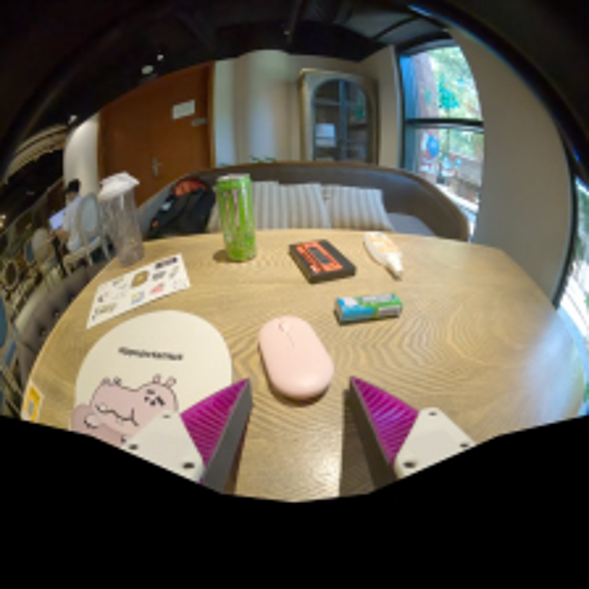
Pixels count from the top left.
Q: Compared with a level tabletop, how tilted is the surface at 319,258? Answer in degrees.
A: 1 degree
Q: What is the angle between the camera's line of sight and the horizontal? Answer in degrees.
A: 37 degrees
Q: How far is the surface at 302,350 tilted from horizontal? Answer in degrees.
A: 4 degrees
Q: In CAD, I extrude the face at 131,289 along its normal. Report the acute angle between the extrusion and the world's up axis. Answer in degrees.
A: 1 degree
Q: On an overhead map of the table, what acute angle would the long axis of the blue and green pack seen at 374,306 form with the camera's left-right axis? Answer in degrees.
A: 3 degrees
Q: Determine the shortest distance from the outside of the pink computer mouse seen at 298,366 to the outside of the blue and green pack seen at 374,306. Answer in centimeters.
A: 3.8 cm
